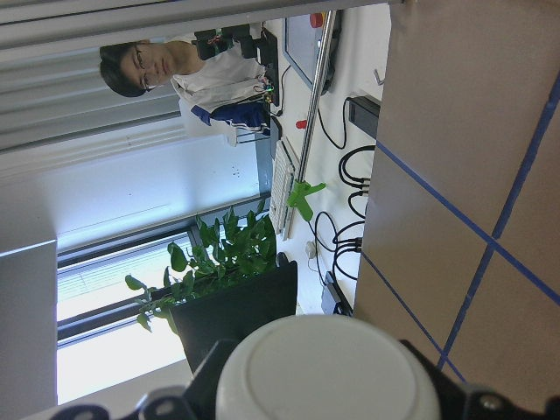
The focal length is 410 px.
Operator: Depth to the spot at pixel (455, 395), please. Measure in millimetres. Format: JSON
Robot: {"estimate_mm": 111}
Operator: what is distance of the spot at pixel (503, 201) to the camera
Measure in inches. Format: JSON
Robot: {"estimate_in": 16.9}
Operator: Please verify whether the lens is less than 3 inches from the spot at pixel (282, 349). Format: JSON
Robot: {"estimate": false}
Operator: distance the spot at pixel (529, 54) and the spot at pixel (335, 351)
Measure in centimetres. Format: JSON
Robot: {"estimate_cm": 35.6}
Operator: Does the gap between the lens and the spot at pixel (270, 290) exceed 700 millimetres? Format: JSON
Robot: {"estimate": true}
